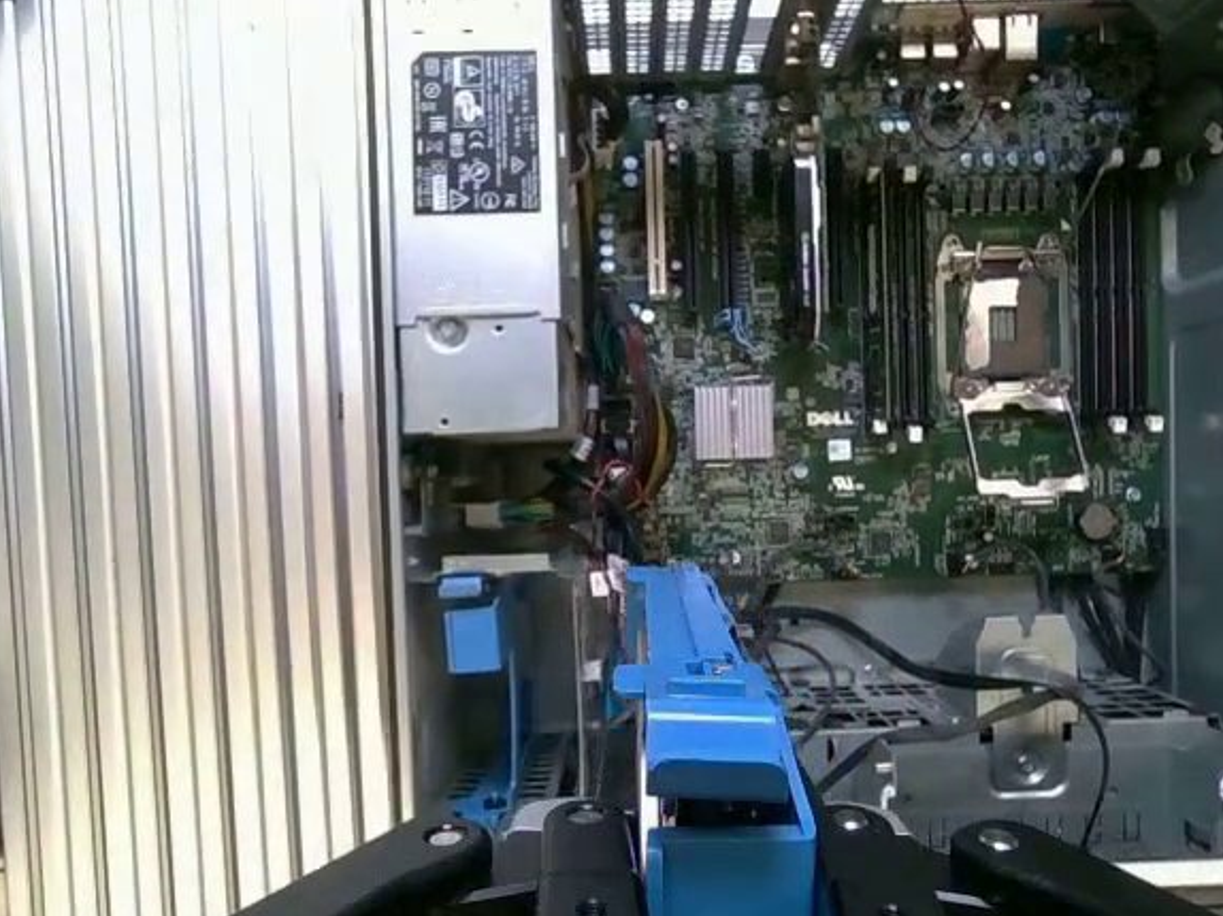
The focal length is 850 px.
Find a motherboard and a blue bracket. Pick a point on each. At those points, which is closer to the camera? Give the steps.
Motherboard: at (855, 442), depth ≈ 49.8 cm
Blue bracket: at (719, 744), depth ≈ 11.3 cm
Comparison: 11.3 < 49.8
Closer to the camera: blue bracket
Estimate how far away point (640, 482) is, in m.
0.439
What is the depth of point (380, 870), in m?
0.098
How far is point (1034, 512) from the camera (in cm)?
50.1
